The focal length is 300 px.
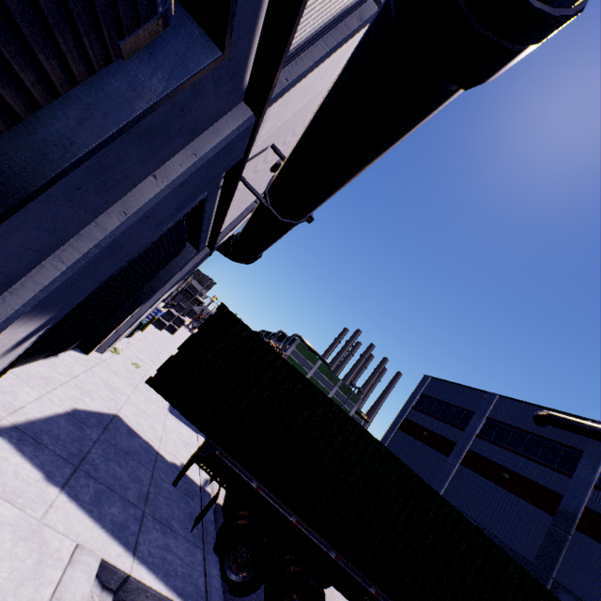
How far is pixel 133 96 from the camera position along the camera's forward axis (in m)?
2.05

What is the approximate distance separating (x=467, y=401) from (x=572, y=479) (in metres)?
9.95

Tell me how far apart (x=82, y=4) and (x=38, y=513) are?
4807 millimetres

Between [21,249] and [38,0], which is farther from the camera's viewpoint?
[21,249]

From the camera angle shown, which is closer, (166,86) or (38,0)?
(38,0)

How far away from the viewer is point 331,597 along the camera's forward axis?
7.88m

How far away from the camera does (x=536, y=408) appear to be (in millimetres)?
23797

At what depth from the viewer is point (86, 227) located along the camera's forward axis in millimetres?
2811

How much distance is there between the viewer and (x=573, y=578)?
1620 cm

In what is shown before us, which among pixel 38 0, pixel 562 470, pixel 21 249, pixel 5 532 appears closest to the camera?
pixel 38 0

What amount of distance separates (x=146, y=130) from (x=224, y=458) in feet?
18.3

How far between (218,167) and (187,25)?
1637 millimetres

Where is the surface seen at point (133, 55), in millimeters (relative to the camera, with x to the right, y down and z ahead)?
(-1140, -1673, 2055)

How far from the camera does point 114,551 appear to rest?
3.78 meters

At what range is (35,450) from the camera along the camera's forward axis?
4219mm

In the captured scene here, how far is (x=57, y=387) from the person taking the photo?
6035mm

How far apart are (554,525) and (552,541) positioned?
35.1 inches

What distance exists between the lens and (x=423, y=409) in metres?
31.9

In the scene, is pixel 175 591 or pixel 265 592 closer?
pixel 175 591

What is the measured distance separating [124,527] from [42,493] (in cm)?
119

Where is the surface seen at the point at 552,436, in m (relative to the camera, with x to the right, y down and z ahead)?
(18.16, 9.77, 21.64)

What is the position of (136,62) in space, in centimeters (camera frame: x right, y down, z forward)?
(-112, -163, 206)

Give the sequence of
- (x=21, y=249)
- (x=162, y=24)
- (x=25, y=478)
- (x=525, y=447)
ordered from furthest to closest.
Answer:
(x=525, y=447) → (x=25, y=478) → (x=21, y=249) → (x=162, y=24)
